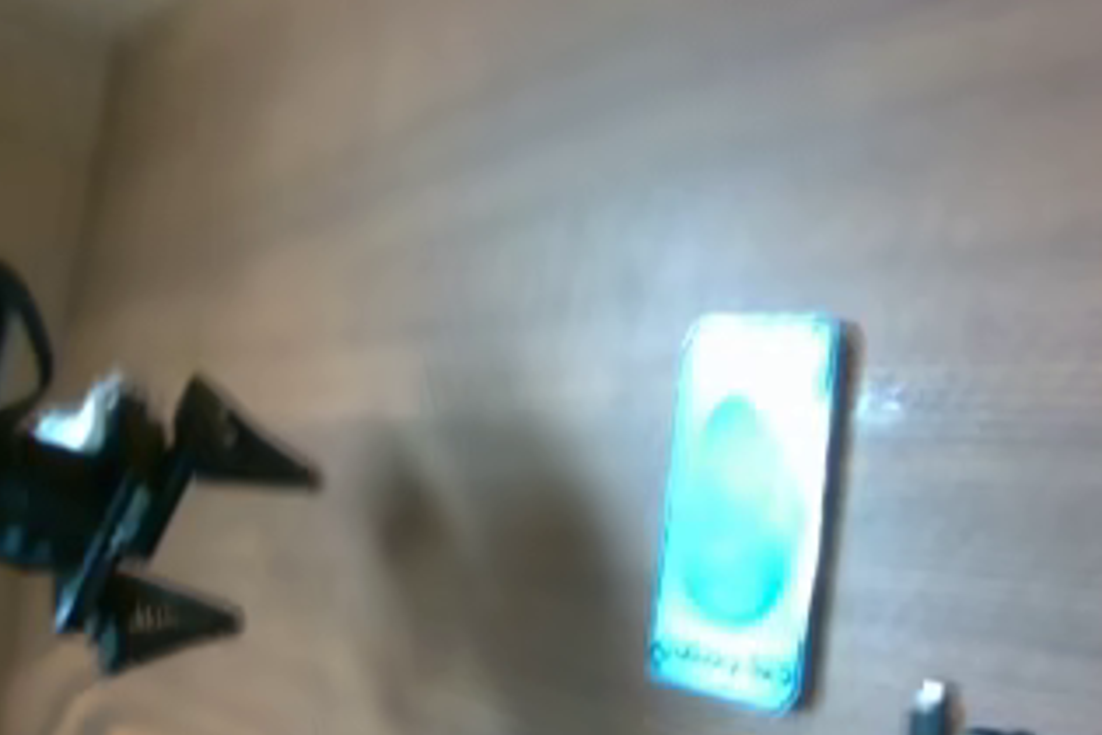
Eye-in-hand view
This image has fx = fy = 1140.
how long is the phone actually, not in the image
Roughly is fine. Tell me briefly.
Looks like 0.15 m.
